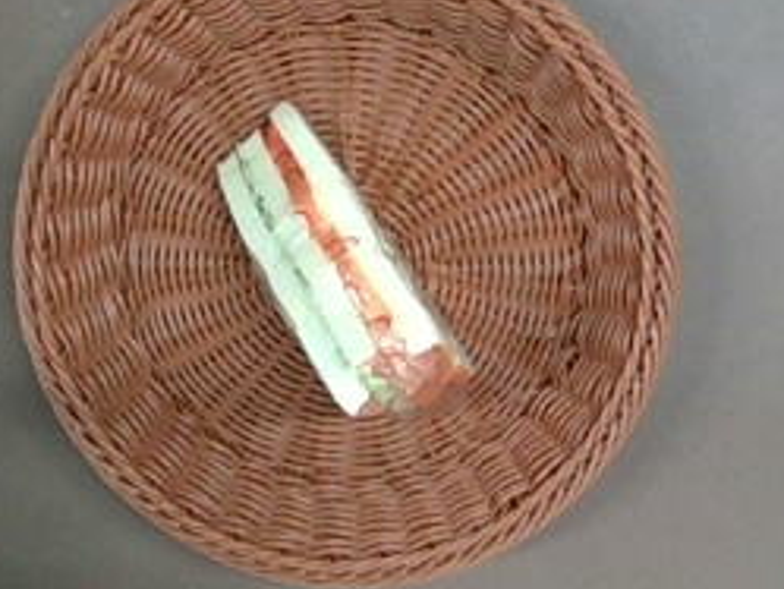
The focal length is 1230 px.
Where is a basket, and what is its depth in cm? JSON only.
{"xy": [133, 385], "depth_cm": 58.1}
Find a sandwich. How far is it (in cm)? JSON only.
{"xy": [338, 263], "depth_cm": 49.3}
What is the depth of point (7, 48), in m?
0.570
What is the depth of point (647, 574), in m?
0.633
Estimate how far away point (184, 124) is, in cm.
56.3
